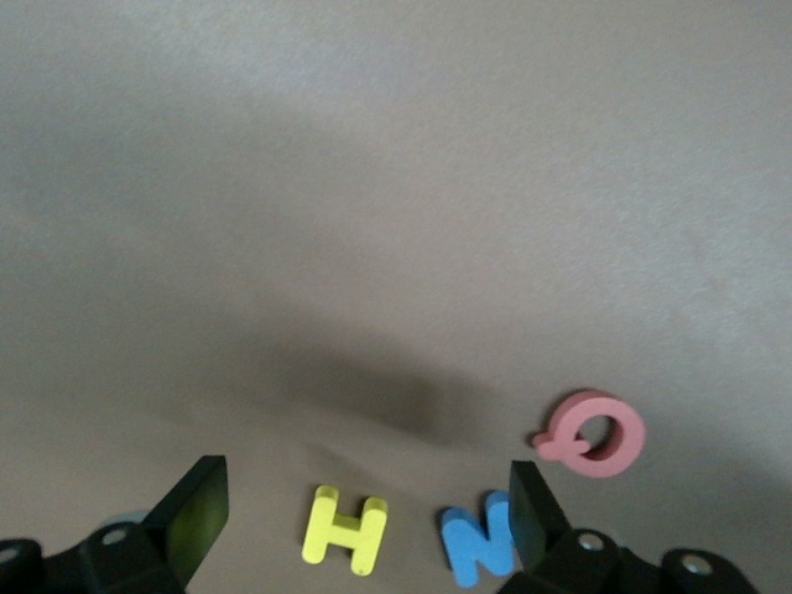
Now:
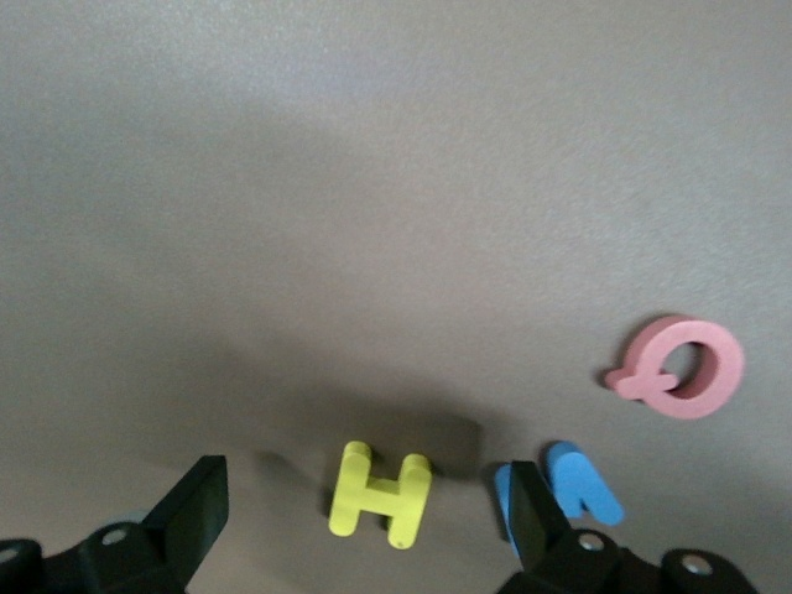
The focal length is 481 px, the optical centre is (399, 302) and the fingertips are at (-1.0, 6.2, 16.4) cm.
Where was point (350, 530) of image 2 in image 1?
[319, 559]
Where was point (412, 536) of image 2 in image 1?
[371, 565]
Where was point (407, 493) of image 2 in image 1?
[367, 530]
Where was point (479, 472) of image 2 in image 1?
[428, 513]
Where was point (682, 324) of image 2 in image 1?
[593, 401]
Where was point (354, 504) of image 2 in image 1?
[323, 538]
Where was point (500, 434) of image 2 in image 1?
[446, 482]
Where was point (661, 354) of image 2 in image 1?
[578, 423]
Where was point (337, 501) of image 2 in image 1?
[309, 534]
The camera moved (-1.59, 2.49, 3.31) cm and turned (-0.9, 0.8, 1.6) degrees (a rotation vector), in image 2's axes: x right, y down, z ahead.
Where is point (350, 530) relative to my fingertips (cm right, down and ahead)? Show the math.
Same point in image 1: (319, 559)
Lens distortion: small
With the camera's turn undone = (319, 559) rotated by (0.9, -0.8, -1.6) degrees = (320, 552)
Parallax in x = 320 − 350 = -30 px
Pixels from centre = 320 − 399 = -79 px
Depth = (focal length × move right − pixels from centre × move ahead) ÷ parallax = (481 × (-1.59) − (-79) × 3.31) ÷ (-30) = (-764.79 − (-261.49)) ÷ (-30) = -503.3 ÷ (-30) = 16.8 cm
Right of the camera = (x − centre x) × depth ÷ focal length = (350 − 399) × 16.8 ÷ 481 = -1.7 cm
Down from the camera = (y − centre y) × depth ÷ focal length = (530 − 302) × 16.8 ÷ 481 = 8.0 cm
Offset = (right, down, depth) − fingertips = (-1.7, 8.0, 16.8) − (-1.0, 6.2, 16.4) = (-0.7, 1.8, 0.4) cm
Between the fingers? no
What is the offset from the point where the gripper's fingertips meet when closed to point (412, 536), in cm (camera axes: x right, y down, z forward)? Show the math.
Same point in image 1: (371, 565)
Lens distortion: small
With the camera's turn undone = (371, 565) rotated by (0.9, -0.8, -1.6) degrees = (372, 556)
Parallax in x = 372 − 412 = -40 px
Pixels from centre = 372 − 399 = -27 px
Depth = (focal length × move right − pixels from centre × move ahead) ÷ parallax = (481 × (-1.59) − (-27) × 3.31) ÷ (-40) = (-764.79 − (-89.37)) ÷ (-40) = -675.42 ÷ (-40) = 16.9 cm
Right of the camera = (x − centre x) × depth ÷ focal length = (412 − 399) × 16.9 ÷ 481 = 0.5 cm
Down from the camera = (y − centre y) × depth ÷ focal length = (536 − 302) × 16.9 ÷ 481 = 8.2 cm
Offset = (right, down, depth) − fingertips = (0.5, 8.2, 16.9) − (-1.0, 6.2, 16.4) = (1.5, 2.0, 0.5) cm
Between the fingers? no
